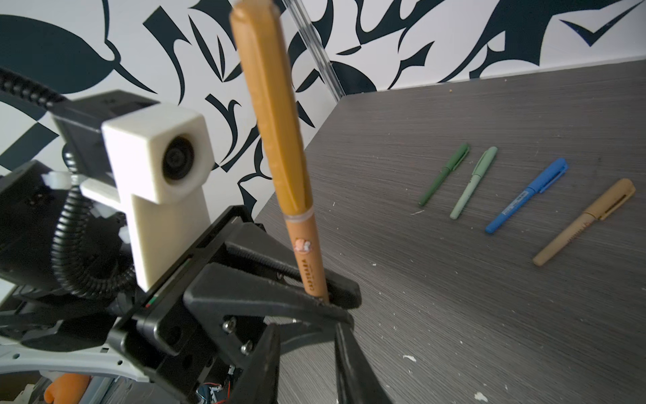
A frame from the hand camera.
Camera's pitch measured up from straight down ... 49°
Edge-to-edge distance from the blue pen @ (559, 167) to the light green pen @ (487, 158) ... 1.7 inches
